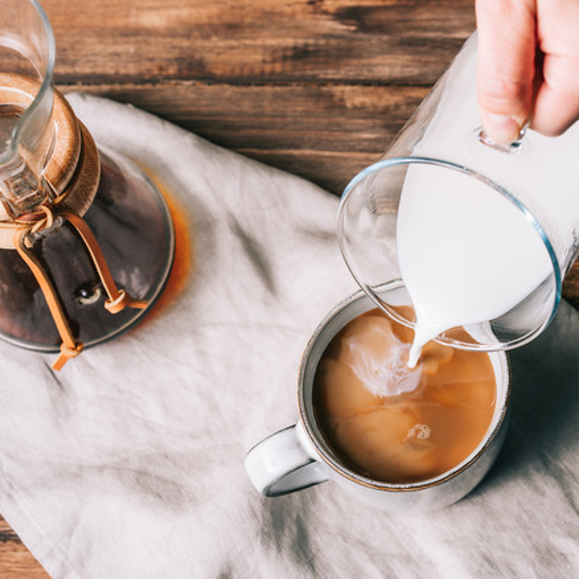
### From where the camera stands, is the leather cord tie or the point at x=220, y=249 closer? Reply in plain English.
Between the leather cord tie and the point at x=220, y=249, the one that comes first in depth is the leather cord tie.

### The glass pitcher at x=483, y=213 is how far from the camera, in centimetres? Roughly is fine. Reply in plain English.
From where the picture was taken, the glass pitcher at x=483, y=213 is about 46 centimeters away.

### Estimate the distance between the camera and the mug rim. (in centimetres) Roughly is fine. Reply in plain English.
Along the camera's viewing axis, the mug rim is 49 centimeters out.

